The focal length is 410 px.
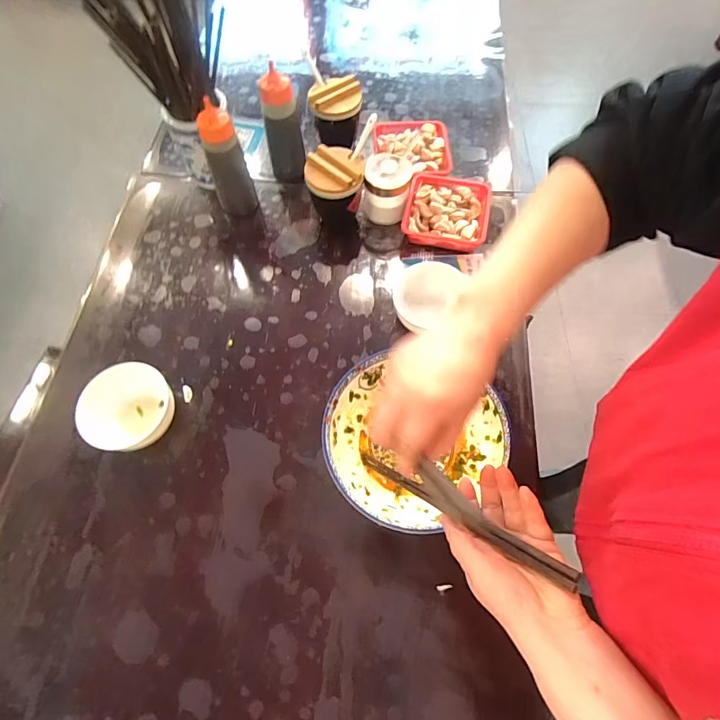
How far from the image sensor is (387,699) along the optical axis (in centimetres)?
42.9

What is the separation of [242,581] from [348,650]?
140 mm

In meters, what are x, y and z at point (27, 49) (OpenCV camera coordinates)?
(-1.399, -1.306, 1.722)

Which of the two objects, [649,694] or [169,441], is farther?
[169,441]

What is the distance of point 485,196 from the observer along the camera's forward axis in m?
0.680

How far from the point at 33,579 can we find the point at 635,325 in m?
1.552

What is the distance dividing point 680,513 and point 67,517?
1.954ft

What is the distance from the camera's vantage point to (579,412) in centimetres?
128.2

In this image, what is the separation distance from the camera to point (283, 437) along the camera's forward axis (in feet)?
1.805

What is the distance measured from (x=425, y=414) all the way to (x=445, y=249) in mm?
446

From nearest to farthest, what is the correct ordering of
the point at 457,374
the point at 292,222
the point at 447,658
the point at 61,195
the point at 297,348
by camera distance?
the point at 457,374, the point at 447,658, the point at 297,348, the point at 292,222, the point at 61,195

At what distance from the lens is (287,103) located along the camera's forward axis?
626 mm

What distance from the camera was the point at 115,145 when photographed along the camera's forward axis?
6.669 feet

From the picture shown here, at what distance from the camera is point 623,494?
254 mm

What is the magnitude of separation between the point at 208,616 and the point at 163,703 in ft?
0.278

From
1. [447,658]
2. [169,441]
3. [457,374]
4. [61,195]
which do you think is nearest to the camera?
[457,374]

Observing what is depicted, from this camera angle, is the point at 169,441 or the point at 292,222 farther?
the point at 292,222

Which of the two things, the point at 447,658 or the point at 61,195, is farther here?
the point at 61,195

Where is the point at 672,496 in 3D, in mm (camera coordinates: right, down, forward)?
(164, 71, 215)

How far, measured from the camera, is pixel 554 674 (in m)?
0.277

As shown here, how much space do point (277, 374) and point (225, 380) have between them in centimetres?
7.2

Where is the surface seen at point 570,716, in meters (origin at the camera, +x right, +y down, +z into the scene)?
(0.136, 0.231, 0.265)

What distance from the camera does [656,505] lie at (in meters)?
0.223
